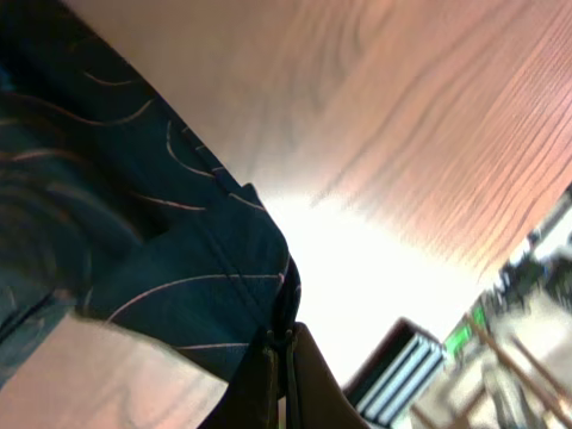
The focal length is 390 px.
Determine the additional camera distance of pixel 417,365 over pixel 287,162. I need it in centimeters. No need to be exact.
9 centimeters
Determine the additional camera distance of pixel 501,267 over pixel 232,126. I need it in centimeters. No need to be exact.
12 centimeters
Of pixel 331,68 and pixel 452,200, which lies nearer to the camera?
Pixel 331,68
